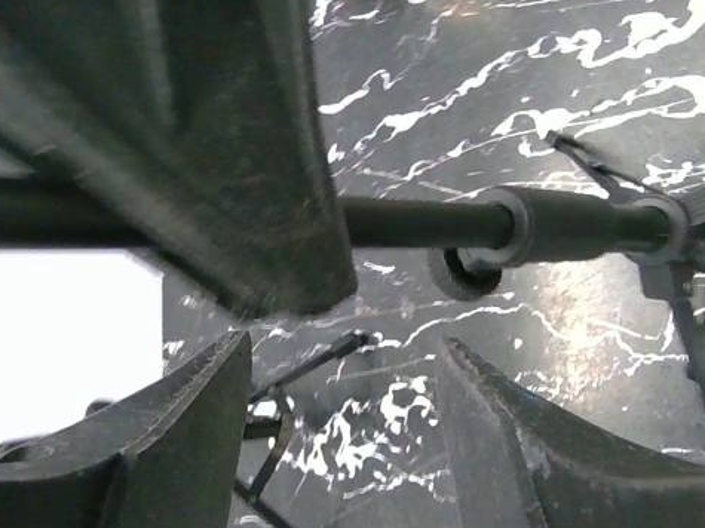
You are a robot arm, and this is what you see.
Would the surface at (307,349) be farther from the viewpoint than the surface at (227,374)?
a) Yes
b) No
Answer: a)
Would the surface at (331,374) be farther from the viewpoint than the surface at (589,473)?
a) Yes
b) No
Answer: a)
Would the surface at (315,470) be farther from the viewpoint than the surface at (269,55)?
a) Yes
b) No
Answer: a)
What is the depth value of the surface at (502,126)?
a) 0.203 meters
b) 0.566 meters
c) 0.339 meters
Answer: c)
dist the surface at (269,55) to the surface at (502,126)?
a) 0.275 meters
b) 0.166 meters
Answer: a)
